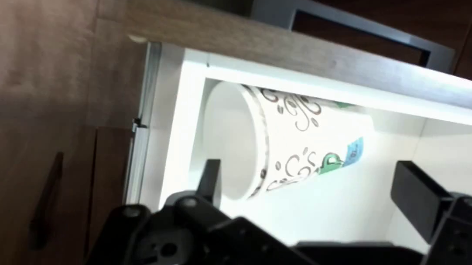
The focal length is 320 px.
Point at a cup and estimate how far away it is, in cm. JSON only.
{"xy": [283, 137], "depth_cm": 20.7}
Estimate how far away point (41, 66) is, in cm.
79.7
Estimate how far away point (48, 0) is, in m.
0.76
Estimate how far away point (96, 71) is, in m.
0.85
